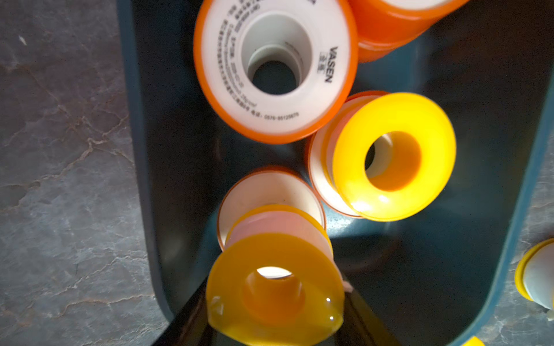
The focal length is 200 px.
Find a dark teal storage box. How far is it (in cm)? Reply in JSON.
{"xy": [424, 265], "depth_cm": 12.4}
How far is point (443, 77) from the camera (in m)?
0.112
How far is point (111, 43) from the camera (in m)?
0.132
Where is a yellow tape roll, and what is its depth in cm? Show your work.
Position in the image: (385, 197)
Edges: (349, 121), (440, 191)
Size in pixels = √((440 - 349)² + (191 - 121)²) = 115 px
True size ≈ 5.6 cm
Distance from the camera = focal length × true size / size in pixels = 200 × 5.6 / 115 = 9.7 cm
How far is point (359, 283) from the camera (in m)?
0.144
